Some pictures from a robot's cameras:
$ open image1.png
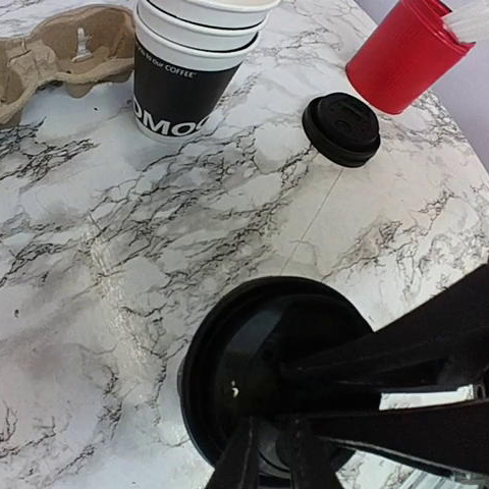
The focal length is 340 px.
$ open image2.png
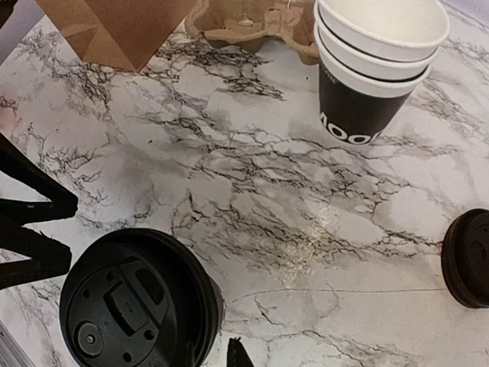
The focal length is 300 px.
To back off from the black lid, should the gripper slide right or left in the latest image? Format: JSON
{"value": "right"}
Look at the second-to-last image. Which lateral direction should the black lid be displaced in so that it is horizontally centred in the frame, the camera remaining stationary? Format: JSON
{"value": "left"}
